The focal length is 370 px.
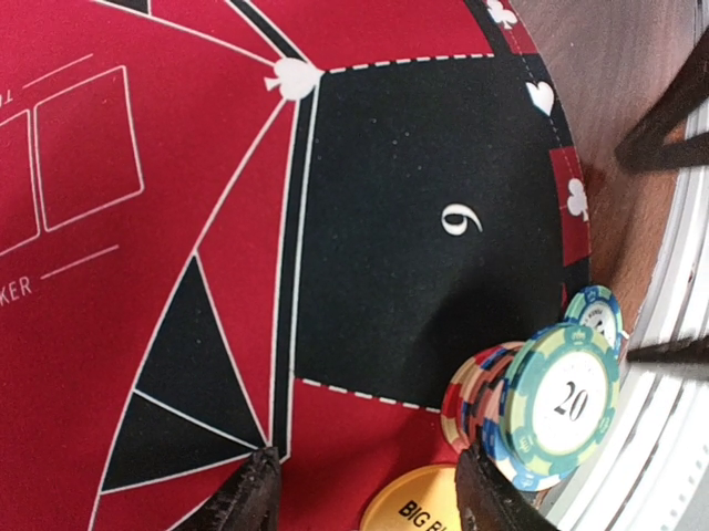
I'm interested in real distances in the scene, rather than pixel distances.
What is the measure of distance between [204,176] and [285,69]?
41 mm

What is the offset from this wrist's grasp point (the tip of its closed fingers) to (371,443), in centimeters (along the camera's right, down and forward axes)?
(0.1, -0.3, 0.9)

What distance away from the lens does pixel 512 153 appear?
0.385ft

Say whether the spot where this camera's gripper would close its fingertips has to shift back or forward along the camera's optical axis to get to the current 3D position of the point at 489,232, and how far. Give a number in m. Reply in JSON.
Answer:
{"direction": "forward", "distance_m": 0.020}

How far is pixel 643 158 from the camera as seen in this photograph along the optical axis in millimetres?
116

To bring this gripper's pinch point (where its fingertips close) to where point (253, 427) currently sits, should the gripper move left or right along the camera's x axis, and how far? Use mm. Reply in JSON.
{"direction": "left", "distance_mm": 32}

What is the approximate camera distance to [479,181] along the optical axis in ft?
0.373

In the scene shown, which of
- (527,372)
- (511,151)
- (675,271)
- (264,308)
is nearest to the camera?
(527,372)

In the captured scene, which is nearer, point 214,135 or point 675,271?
point 214,135

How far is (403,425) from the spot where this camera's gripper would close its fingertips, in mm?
17

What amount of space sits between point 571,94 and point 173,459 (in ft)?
0.650

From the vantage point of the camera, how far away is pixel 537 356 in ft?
0.255

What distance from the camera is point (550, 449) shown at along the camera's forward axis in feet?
0.255

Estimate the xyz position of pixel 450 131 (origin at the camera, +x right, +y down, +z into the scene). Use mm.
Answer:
(27, -47, 112)

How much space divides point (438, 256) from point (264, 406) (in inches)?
2.60

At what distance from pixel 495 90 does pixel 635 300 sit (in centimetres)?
10.7

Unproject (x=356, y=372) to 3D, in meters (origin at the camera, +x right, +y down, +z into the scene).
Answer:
(-0.003, 0.027, 0.102)

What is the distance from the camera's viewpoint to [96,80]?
0.085m

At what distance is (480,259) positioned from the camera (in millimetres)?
112

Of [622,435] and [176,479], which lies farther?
[622,435]

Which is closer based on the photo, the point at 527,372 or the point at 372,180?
the point at 527,372

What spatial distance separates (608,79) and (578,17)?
0.122ft

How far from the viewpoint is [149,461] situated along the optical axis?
0.087m

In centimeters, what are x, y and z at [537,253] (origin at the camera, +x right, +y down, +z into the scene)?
(5.9, -0.8, 11.8)

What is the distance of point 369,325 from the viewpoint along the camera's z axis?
0.340ft

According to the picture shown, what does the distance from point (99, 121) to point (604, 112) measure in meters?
0.198

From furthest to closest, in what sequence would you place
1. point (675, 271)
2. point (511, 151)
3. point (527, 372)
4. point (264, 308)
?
point (675, 271) → point (511, 151) → point (264, 308) → point (527, 372)
